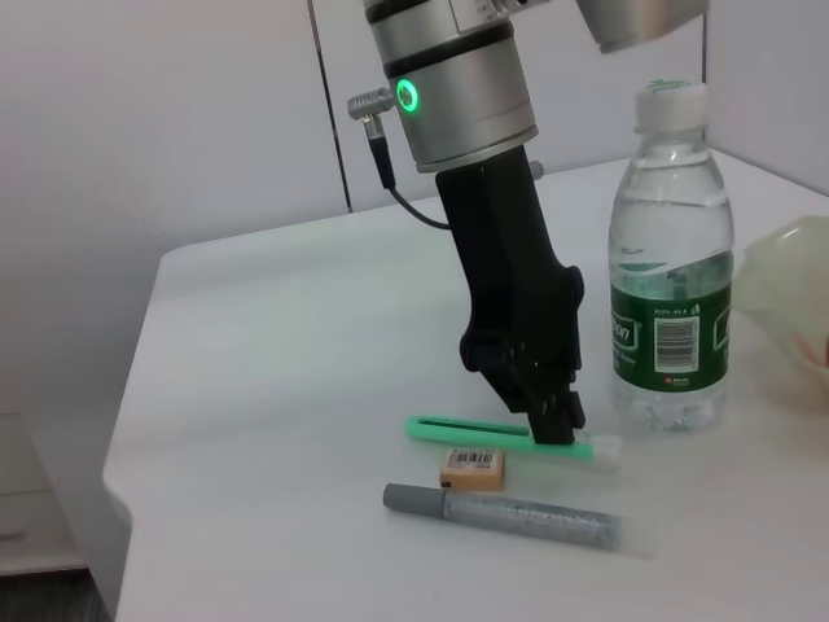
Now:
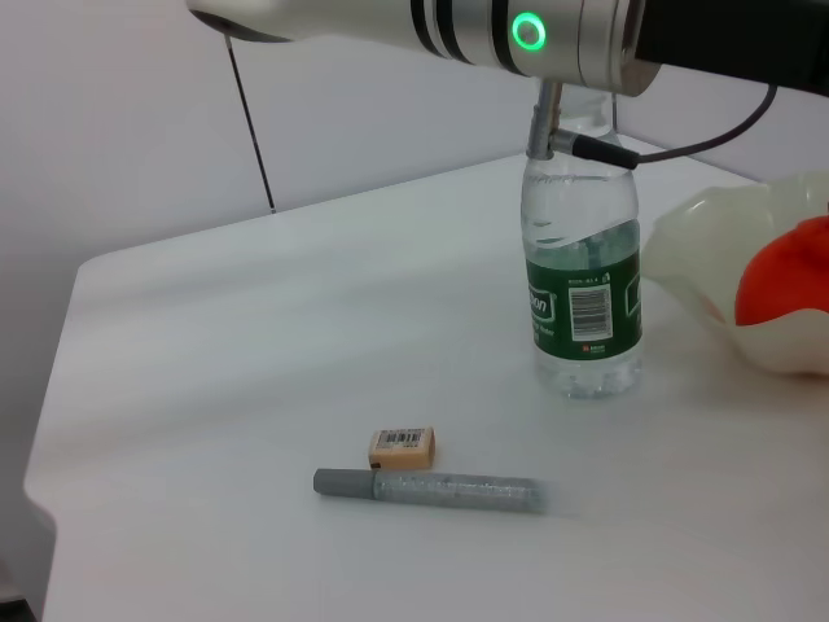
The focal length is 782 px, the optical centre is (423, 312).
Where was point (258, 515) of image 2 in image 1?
[327, 525]
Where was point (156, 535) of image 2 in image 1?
[227, 537]
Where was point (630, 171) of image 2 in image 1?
[727, 201]
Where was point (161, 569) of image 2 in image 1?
[231, 572]
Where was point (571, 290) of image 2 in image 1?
[658, 320]
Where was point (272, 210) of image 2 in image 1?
[349, 210]
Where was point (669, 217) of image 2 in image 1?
[761, 245]
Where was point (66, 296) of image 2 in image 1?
[147, 284]
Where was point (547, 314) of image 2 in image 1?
[629, 342]
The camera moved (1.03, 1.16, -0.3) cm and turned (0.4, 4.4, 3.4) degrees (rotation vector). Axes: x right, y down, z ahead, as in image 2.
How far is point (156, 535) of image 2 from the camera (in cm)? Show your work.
Match in image 1: (227, 537)
Lens distortion: small
With the camera's turn undone = (227, 537) rotated by (-0.4, -4.4, -3.4) degrees = (176, 561)
Shift in y = 561 − 535 = 26 px
Pixels from centre = 561 − 312 = 249 px
Depth = (focal length × move down − pixels from centre × move ahead) ÷ shift = (782 × 1.16 − 249 × (-0.3)) ÷ 26 = (907.12 − (-74.7)) ÷ 26 = 981.82 ÷ 26 = 37.8 cm
